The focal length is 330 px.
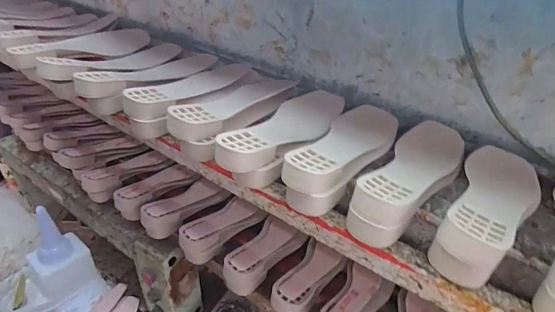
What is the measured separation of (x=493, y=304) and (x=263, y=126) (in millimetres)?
299

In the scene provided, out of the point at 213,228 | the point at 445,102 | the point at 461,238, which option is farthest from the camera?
the point at 213,228

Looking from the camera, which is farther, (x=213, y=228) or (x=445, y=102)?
(x=213, y=228)

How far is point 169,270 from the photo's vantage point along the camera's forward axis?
64.8cm

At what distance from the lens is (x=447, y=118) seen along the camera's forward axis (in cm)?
55.5

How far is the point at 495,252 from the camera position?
0.871 ft

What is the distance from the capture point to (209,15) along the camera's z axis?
769mm

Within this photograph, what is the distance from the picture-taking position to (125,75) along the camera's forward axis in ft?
1.778

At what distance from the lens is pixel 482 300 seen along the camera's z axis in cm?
28.7

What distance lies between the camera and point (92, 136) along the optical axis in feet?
2.832

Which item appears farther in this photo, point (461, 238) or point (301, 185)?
point (301, 185)

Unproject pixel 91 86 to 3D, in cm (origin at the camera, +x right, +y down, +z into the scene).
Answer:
(-26.3, -9.8, 47.2)

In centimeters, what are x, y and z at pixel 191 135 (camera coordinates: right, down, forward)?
(-10.4, -2.5, 40.7)

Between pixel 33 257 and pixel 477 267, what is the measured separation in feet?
3.002

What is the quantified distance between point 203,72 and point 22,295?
0.691 metres

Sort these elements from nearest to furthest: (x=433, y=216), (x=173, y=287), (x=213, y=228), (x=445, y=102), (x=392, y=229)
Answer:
1. (x=392, y=229)
2. (x=433, y=216)
3. (x=445, y=102)
4. (x=213, y=228)
5. (x=173, y=287)

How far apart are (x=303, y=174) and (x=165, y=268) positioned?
17.48 inches

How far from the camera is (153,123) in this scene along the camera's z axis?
44.7 cm

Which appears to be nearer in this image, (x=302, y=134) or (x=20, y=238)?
(x=302, y=134)

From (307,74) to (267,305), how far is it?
442 millimetres

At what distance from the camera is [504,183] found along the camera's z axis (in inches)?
14.57

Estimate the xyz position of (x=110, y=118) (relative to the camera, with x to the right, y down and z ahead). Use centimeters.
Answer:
(-27.0, -6.1, 54.2)

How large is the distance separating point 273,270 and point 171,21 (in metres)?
0.643
